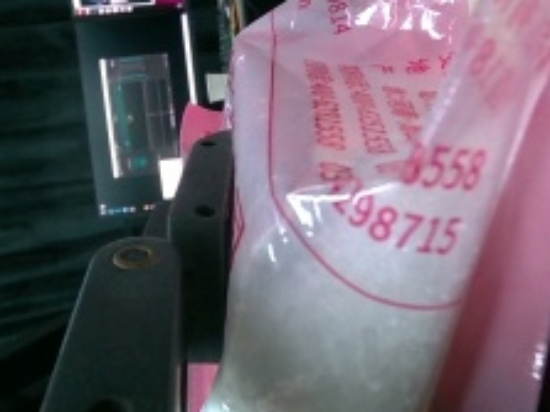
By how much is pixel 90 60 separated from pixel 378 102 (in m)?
1.956

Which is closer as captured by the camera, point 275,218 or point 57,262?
point 275,218

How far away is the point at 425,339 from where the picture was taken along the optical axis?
64 millimetres

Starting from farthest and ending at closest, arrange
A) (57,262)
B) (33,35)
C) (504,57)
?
(57,262), (33,35), (504,57)

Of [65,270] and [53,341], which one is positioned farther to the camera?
[65,270]

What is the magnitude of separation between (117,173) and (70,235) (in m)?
0.417

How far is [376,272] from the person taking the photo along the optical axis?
6.4cm

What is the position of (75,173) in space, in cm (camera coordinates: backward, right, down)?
(-210.6, -79.2, -12.9)

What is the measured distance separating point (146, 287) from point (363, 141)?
0.115 feet

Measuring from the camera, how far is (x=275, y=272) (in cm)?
7.0

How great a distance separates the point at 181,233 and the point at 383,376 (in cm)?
3.8

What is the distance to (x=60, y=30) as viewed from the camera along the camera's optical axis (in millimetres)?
2002

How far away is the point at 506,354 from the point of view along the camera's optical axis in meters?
0.064

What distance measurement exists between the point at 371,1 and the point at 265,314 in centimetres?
5.7

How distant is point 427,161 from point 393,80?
24 mm

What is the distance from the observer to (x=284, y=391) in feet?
0.237

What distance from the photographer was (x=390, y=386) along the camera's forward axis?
6.6 cm

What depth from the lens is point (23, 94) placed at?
2.040 metres

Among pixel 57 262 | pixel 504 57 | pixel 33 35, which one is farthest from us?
pixel 57 262

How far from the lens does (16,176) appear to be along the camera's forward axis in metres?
2.100

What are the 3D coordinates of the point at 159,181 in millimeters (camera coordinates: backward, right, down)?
(-1922, -417, -91)

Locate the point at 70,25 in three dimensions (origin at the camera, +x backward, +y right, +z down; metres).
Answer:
(-2.003, -0.786, -0.693)

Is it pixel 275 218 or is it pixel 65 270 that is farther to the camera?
pixel 65 270
